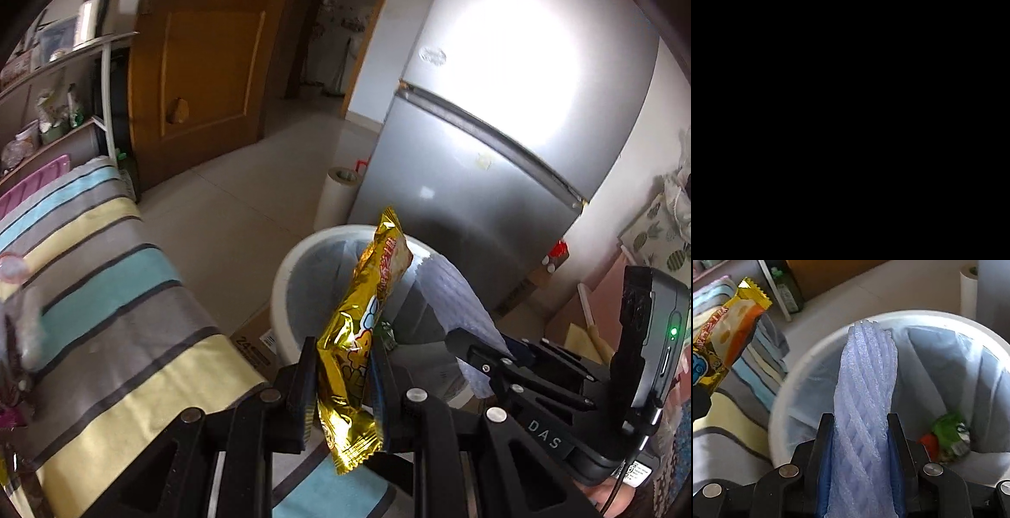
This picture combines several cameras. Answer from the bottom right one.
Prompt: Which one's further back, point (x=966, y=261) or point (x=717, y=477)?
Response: point (x=966, y=261)

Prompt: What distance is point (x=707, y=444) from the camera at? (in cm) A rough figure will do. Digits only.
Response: 18

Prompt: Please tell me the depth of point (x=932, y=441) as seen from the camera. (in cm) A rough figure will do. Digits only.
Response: 33

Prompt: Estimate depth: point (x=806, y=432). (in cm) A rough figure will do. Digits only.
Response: 26

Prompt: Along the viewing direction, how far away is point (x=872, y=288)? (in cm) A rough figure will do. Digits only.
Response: 124

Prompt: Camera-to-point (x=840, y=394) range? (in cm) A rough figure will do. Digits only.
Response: 12

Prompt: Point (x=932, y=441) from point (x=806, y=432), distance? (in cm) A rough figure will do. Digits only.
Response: 17

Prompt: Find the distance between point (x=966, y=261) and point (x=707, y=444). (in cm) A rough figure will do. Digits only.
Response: 151

